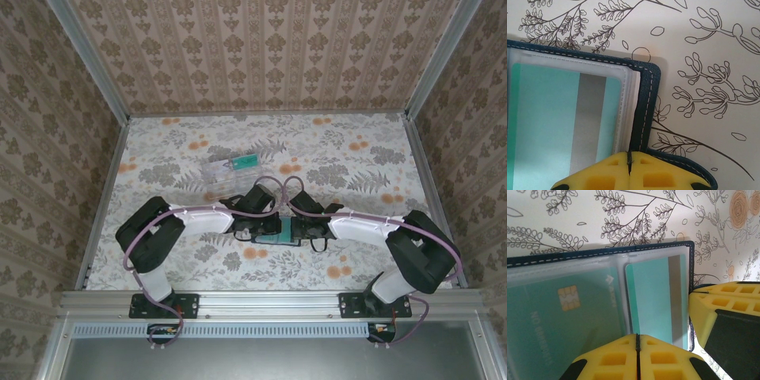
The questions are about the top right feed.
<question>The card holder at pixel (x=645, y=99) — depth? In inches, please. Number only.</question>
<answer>4</answer>
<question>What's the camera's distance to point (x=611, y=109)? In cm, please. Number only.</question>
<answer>9</answer>
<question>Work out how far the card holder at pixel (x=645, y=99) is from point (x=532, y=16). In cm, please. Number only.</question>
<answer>7</answer>
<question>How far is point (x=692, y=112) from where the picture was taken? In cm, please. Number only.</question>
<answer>9</answer>
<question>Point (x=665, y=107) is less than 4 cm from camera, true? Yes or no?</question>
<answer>No.</answer>
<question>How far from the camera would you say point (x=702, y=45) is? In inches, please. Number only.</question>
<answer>3</answer>
